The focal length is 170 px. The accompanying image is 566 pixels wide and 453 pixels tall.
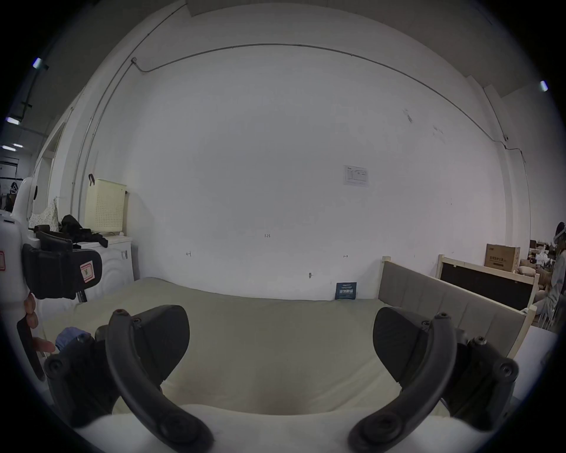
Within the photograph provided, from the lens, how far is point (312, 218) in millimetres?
1218

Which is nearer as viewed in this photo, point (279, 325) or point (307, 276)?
point (279, 325)

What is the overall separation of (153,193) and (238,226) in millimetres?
912

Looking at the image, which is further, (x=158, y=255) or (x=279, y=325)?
(x=158, y=255)

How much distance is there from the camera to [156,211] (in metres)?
1.22

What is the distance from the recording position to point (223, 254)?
1215mm

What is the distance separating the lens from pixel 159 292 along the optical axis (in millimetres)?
957

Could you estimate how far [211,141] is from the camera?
1.21m

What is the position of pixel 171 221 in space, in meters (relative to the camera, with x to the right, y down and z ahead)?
(-0.950, -0.042, 1.217)

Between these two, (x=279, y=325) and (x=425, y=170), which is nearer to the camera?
(x=279, y=325)

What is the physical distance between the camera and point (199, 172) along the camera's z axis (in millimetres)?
1211

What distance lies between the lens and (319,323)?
838mm

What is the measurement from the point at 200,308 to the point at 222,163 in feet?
3.48

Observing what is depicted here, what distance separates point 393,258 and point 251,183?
1324mm

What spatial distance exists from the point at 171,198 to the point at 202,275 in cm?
70.1

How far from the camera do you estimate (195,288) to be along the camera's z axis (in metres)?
1.22

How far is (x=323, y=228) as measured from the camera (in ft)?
4.00

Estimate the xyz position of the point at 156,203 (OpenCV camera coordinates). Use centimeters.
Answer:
(-113.7, -21.1, 121.4)

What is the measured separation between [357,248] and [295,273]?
516mm

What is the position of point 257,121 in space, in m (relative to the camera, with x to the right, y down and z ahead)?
(-0.213, -0.876, 1.204)

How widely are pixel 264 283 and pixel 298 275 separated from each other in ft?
0.87
